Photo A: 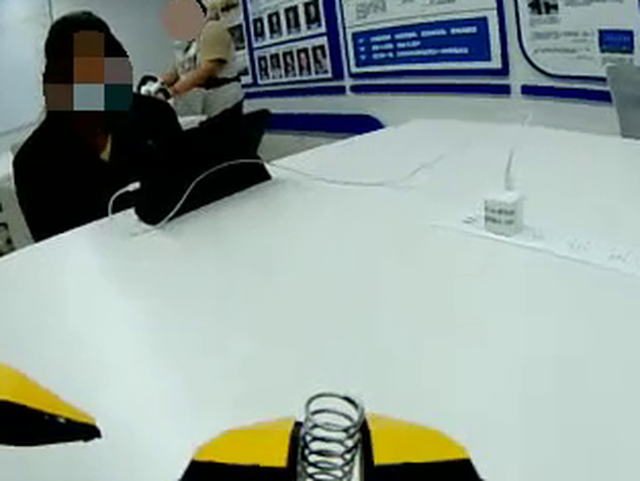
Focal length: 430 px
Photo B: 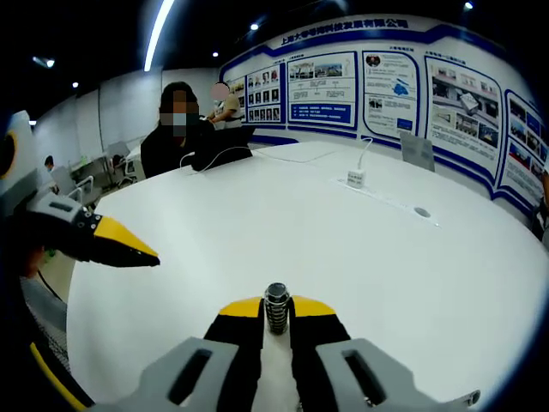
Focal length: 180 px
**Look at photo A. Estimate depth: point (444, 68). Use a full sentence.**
In camera coordinates, point (444, 68) has a depth of 2.26 meters.

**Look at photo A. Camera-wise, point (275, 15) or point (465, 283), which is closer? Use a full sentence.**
Of point (465, 283) and point (275, 15), the one nearer the lens is point (465, 283).

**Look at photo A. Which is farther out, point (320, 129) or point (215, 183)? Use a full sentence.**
Of point (320, 129) and point (215, 183), the more remote from the camera is point (320, 129).

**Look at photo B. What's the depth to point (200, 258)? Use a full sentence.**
Point (200, 258) lies at roughly 0.20 meters from the camera.

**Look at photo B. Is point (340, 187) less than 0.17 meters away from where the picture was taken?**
No.

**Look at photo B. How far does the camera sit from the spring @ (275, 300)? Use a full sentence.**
Measured from the camera, the spring @ (275, 300) is 0.10 meters away.

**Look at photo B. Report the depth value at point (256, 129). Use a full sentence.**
Measured from the camera, point (256, 129) is 3.33 meters away.

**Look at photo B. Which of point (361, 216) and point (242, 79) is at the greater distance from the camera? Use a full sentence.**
Seen from the camera, of point (361, 216) and point (242, 79) the further one is point (242, 79).

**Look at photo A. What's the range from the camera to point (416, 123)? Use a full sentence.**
The estimated depth of point (416, 123) from the camera is 1.06 meters.

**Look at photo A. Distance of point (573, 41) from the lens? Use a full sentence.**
The camera's distance to point (573, 41) comes out to 1.62 meters.

